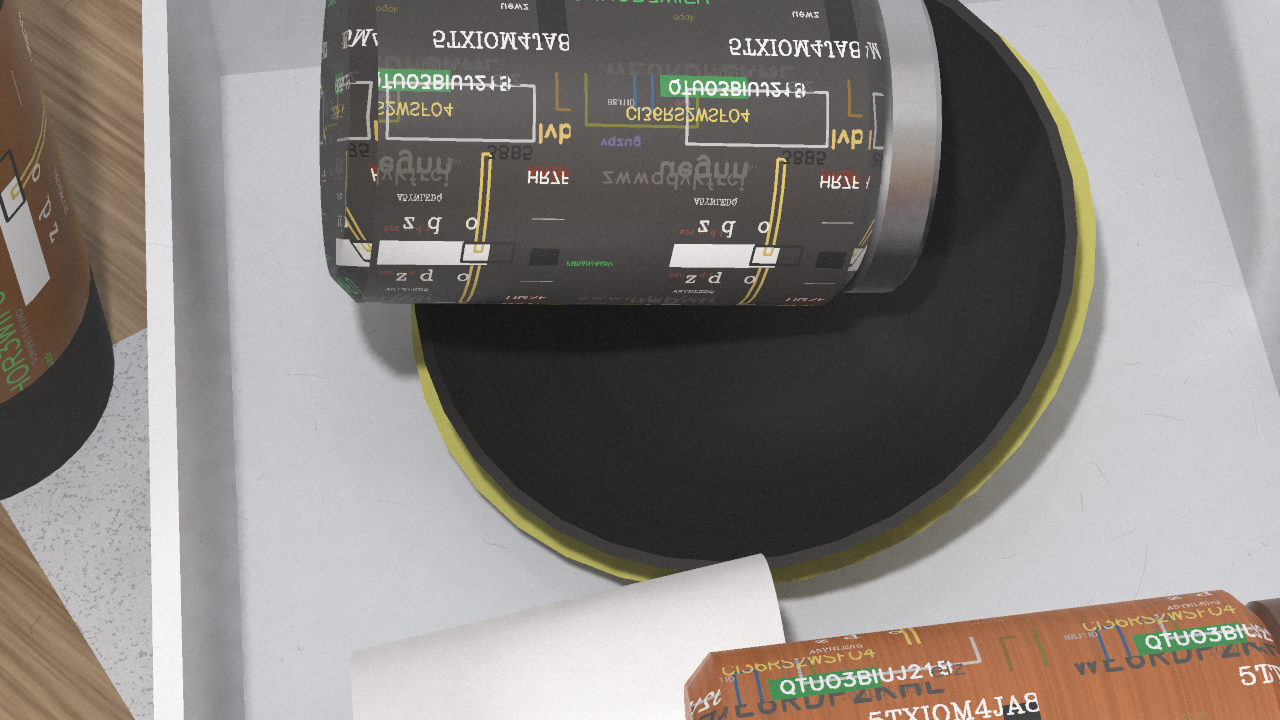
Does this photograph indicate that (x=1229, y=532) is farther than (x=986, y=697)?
Yes

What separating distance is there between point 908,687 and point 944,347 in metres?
0.188

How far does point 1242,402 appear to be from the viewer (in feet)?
2.545

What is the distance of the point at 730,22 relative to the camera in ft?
2.220

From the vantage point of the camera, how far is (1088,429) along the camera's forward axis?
30.36 inches

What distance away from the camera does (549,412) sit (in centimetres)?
75.1

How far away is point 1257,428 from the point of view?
0.770 meters

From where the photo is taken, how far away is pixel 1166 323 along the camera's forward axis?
792mm

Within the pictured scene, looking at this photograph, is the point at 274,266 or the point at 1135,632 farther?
the point at 274,266

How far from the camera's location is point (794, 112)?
674 millimetres

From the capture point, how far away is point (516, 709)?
2.091 ft

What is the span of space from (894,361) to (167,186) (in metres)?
0.198

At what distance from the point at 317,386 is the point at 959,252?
18.2 cm

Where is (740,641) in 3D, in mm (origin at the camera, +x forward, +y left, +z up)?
(639, -23, -64)

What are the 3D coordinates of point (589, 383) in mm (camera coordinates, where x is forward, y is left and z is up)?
(759, 14, -6)

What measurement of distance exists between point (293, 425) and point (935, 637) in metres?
0.253

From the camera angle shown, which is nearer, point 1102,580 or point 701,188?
point 701,188
